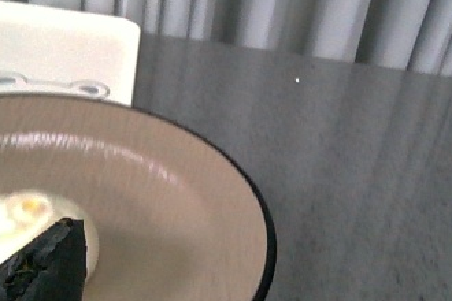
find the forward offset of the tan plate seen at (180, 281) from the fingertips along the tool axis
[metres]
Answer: That'd be 0.102m.
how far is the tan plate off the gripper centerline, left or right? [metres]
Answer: That's 0.041m left.
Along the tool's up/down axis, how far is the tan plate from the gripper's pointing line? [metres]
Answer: The tan plate is 0.122m down.
